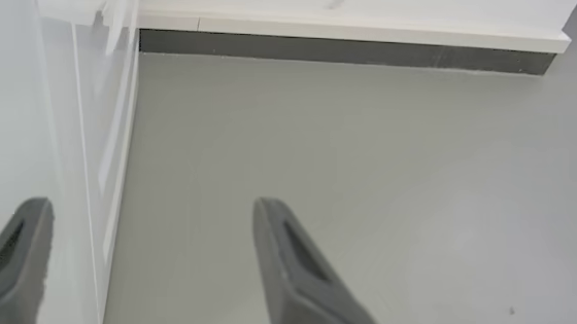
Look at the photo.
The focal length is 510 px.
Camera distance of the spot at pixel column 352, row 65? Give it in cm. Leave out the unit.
94.0
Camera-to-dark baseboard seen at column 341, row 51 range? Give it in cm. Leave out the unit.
92.5
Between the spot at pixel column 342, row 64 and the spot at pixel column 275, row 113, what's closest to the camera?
spot at pixel column 275, row 113
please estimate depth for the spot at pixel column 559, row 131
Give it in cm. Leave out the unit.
89.4
